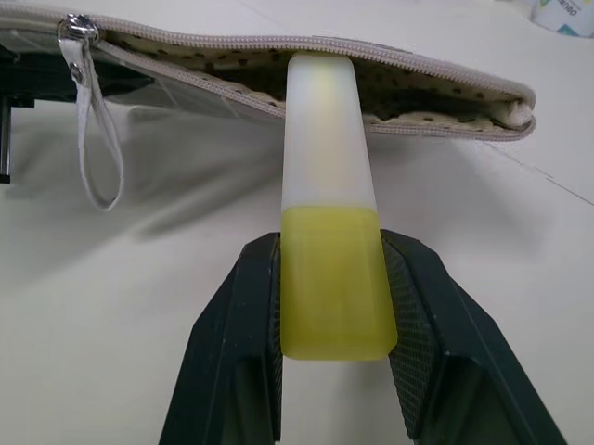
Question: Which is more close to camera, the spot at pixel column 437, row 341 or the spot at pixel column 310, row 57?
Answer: The spot at pixel column 437, row 341

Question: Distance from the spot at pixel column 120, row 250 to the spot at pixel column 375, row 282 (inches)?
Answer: Approximately 5.1 in

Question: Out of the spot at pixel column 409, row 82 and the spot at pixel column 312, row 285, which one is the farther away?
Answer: The spot at pixel column 409, row 82

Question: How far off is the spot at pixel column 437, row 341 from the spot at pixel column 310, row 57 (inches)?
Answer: Approximately 3.8 in

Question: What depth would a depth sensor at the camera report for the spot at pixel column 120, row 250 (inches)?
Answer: Approximately 6.5 in

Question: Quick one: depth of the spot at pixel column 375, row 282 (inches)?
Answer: Approximately 3.2 in

